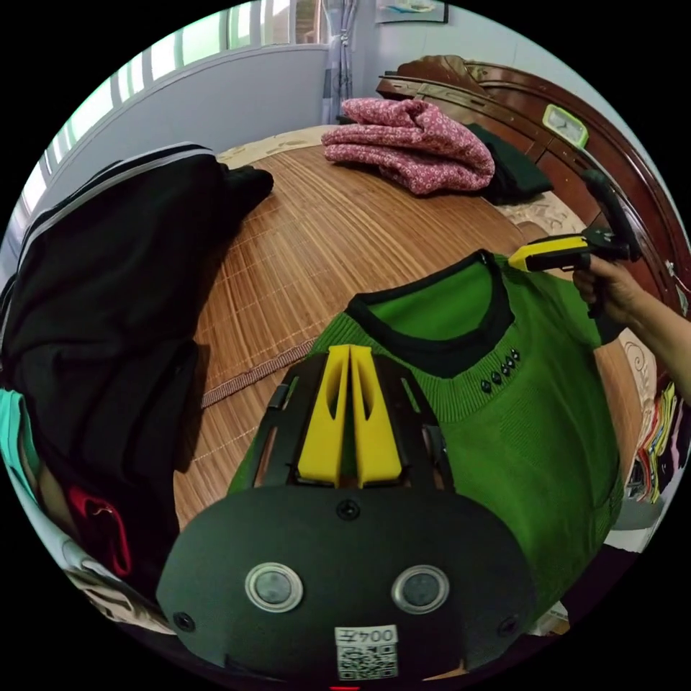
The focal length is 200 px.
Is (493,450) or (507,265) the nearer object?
(493,450)

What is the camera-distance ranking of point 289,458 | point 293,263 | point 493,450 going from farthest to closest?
point 293,263 → point 493,450 → point 289,458

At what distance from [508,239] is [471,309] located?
9.88 inches

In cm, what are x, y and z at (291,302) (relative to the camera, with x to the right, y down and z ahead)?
(-5.9, -5.2, 20.4)

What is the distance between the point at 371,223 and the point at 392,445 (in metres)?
0.29

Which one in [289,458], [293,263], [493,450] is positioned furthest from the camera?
[293,263]

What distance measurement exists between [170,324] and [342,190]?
335 millimetres

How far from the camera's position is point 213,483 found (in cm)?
14.2

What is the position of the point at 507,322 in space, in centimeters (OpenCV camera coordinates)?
(20.1, -3.7, 20.5)

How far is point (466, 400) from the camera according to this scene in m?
0.17

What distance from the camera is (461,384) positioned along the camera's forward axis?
0.18m

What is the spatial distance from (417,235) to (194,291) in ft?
0.98

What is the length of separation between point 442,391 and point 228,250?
31.6 cm

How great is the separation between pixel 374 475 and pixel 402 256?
0.799 ft

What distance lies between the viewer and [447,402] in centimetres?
17.3

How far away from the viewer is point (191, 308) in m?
0.18

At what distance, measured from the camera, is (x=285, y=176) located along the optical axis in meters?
0.31

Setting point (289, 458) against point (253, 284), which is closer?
point (289, 458)

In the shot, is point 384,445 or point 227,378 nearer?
point 384,445

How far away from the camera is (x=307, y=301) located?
0.672 feet

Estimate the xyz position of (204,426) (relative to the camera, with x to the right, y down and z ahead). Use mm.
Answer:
(-139, 72, 159)

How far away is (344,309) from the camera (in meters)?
0.20

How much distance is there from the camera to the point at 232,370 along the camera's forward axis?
17.7 cm
